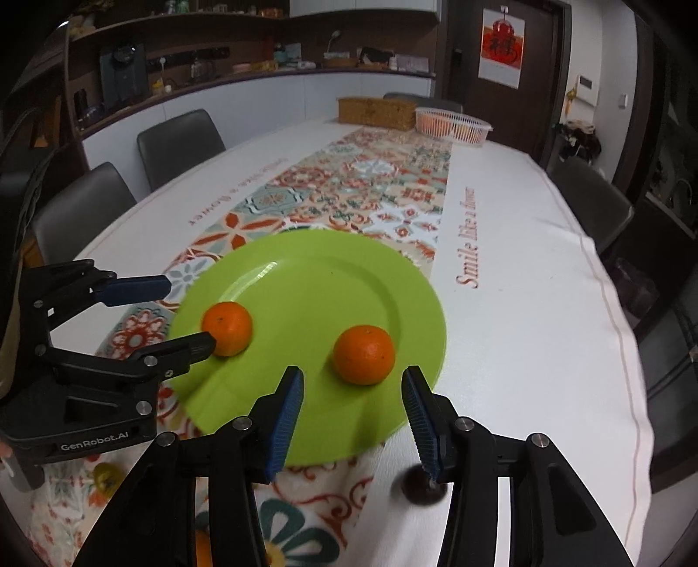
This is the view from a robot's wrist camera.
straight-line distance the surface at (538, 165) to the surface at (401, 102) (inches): 63
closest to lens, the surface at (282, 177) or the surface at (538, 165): surface at (282, 177)
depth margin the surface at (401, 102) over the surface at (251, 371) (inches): 21
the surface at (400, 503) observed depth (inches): 5
